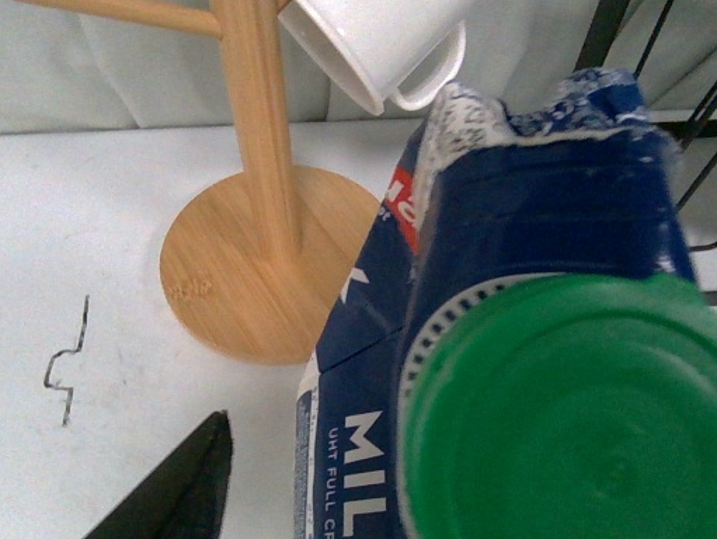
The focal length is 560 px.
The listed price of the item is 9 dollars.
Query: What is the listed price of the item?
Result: 9 dollars
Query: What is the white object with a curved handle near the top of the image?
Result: It is a mug.
Query: I want to know how far point (392, 267) is from the green cap at (594, 445). Answer in a sentence.
Result: From point (392, 267) to the green cap at (594, 445) it is 7.7 cm.
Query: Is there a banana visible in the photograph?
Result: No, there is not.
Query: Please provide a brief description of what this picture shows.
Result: A blue carton with a green cap is seen close up on a white surface, with a wooden stand holding a white mug behind it.
